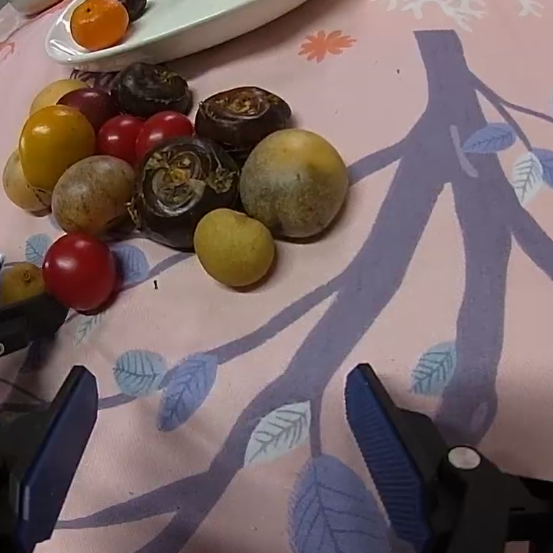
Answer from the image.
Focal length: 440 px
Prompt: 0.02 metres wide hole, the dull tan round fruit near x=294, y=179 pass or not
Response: no

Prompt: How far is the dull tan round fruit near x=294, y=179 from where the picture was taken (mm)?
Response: 146 millimetres

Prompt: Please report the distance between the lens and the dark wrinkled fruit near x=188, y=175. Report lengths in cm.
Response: 17 centimetres

